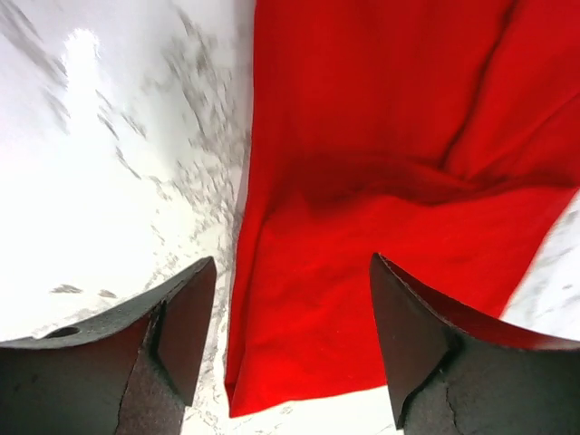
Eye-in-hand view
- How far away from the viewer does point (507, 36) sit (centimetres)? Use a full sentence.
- In this image, the depth of point (507, 36) is roughly 17.7cm.
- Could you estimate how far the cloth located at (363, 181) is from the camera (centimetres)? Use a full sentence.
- The cloth located at (363, 181) lies at roughly 19.8cm from the camera.
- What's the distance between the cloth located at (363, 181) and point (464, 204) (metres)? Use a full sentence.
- The real-world distance between the cloth located at (363, 181) and point (464, 204) is approximately 0.078m.
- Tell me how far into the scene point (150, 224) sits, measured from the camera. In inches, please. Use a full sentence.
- In camera coordinates, point (150, 224) has a depth of 7.2in.
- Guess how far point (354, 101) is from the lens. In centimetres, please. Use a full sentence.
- The range from the camera to point (354, 101) is 17.0cm.
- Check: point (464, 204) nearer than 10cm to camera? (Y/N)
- N
